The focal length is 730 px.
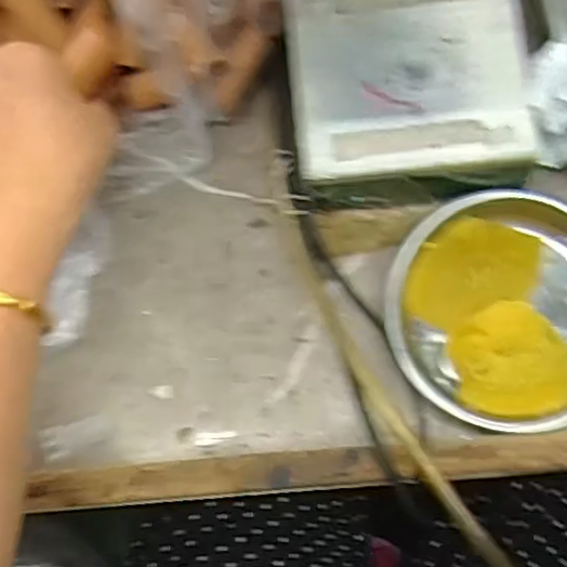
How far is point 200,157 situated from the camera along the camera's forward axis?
0.430 m

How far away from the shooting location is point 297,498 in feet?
1.636

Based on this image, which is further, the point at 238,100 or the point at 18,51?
the point at 238,100

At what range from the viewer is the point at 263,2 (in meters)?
0.423

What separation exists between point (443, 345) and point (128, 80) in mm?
234

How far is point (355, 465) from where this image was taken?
0.366 meters

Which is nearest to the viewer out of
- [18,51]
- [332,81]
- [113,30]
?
[18,51]

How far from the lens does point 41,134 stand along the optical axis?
0.344 m

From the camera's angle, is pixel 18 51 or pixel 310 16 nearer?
pixel 18 51

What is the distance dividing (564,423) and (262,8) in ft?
0.923

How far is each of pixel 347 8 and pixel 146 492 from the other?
282 mm

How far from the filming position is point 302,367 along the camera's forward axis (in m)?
0.405

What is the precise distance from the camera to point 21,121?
34.5 centimetres

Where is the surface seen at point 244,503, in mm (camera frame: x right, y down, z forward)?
(-26, 147, 481)

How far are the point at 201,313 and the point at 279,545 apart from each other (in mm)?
176

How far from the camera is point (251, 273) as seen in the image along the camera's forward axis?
0.422 metres

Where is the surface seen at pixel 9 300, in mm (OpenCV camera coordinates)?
(-114, 7, 309)

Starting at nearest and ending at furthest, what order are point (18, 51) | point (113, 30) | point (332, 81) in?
point (18, 51) → point (332, 81) → point (113, 30)

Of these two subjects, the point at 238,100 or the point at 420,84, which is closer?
the point at 420,84

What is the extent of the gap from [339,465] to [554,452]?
0.110m

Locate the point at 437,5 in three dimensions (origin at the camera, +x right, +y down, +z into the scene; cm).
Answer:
(8.5, -15.2, 41.1)

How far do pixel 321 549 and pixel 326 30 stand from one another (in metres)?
0.334

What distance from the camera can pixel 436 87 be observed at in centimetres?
39.7
